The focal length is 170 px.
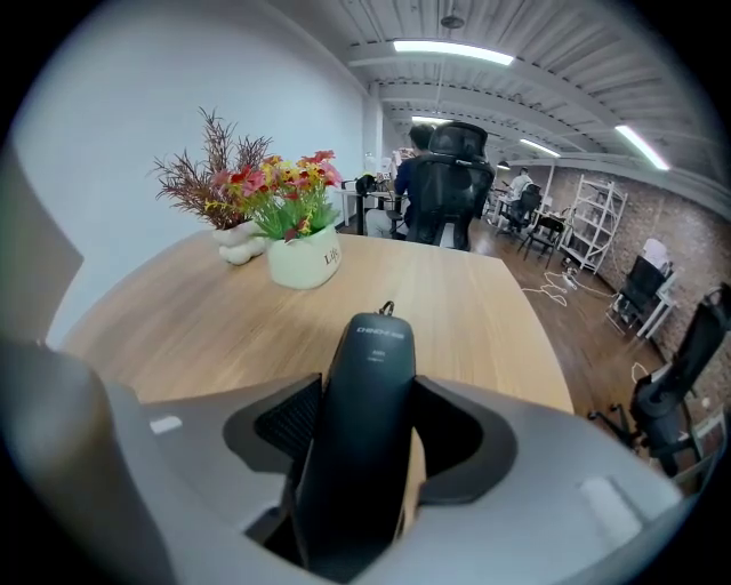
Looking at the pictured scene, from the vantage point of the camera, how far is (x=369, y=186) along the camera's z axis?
1327mm

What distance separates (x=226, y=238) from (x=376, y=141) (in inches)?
156.97

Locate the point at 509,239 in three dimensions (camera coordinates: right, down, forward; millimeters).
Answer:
(2961, -1077, 2933)

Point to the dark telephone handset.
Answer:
(374, 342)

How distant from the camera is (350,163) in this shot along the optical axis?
8.769ft

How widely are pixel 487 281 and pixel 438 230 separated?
0.79 metres

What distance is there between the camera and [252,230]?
11.92 inches

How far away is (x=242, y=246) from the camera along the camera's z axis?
11.69 inches

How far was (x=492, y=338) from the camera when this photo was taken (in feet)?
0.61

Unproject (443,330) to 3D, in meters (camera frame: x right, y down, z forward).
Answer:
(0.091, 0.050, 0.198)

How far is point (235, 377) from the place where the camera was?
13.9 cm

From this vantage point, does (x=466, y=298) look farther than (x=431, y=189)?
No

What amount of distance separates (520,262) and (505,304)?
2.85 meters

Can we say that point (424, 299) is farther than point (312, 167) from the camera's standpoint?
Yes

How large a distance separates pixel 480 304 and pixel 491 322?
0.04 m

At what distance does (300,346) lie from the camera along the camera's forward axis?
0.18 meters

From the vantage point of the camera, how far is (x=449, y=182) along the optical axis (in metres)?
0.79

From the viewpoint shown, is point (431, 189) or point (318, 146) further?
point (318, 146)
